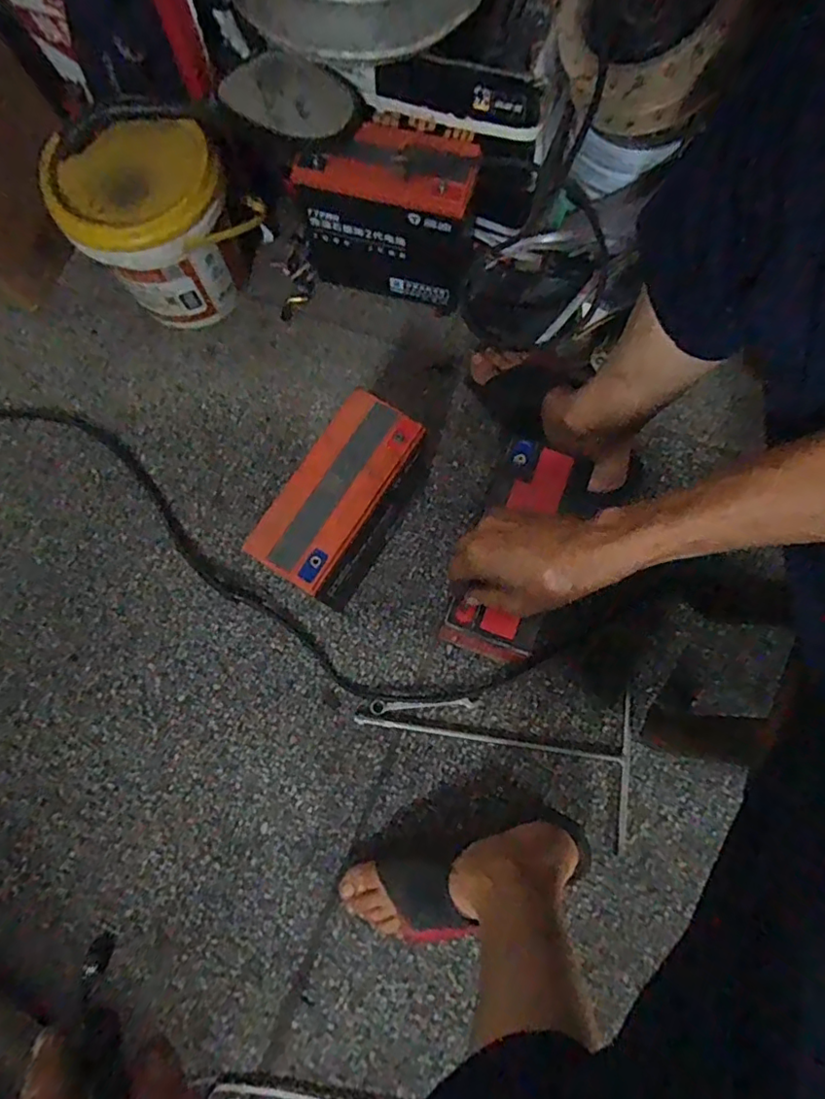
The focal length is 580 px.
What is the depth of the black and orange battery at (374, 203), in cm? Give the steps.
Edge pixels: (290, 177), (478, 177)
Actual size parallel to the image plane ≈ 21.1 cm
Size in the image = 478 − 290 = 188 px
Depth = focal length × actual size / size in the image = 580 × 21.1 / 188 = 65.1 cm
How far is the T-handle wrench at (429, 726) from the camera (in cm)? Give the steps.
Edge pixels: (353, 719), (631, 710)
Actual size parallel to the image plane ≈ 29.1 cm
Size in the image = √((631 − 353)² + (719 − 710)²) = 278 px
Depth = focal length × actual size / size in the image = 580 × 29.1 / 278 = 60.7 cm
